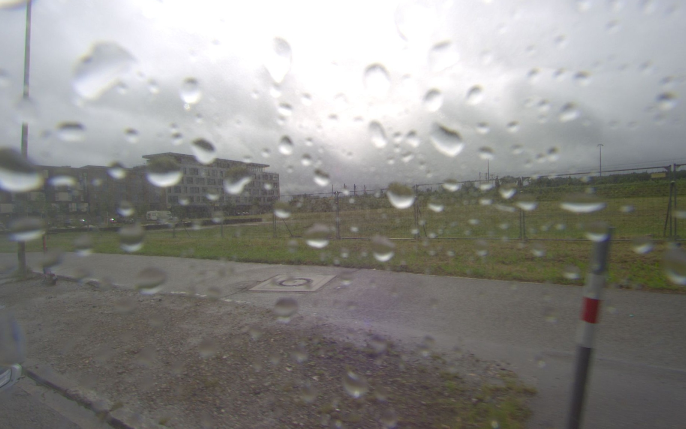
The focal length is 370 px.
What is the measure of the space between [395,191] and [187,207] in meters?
12.2

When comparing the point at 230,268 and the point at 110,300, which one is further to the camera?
the point at 230,268

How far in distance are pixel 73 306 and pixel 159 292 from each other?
1.33m

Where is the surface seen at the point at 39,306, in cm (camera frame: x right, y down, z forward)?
(-544, 159, 665)

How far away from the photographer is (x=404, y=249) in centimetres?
1090

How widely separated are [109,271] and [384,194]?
898 centimetres

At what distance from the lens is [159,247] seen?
13976 millimetres

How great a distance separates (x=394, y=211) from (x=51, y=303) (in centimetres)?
6522

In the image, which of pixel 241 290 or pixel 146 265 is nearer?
pixel 241 290

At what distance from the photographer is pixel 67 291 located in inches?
311

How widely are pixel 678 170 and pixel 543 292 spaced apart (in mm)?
6622

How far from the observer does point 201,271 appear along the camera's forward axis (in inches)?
353

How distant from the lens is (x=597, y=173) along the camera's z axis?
32.8 feet

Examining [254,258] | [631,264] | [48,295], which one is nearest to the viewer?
[631,264]

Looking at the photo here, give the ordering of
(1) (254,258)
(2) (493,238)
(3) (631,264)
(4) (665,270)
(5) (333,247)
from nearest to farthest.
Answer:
1. (4) (665,270)
2. (3) (631,264)
3. (1) (254,258)
4. (5) (333,247)
5. (2) (493,238)

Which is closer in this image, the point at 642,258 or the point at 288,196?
the point at 642,258

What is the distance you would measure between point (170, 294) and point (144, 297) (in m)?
0.45

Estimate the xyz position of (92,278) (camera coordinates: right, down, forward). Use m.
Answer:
(-5.91, 1.46, 8.75)

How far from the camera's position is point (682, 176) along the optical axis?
909 cm

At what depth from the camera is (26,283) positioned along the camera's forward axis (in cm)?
899

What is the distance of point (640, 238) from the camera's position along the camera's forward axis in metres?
10.4

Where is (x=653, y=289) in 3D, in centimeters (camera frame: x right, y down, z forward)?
(444, 104, 520)

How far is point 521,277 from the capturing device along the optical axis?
6.21 meters
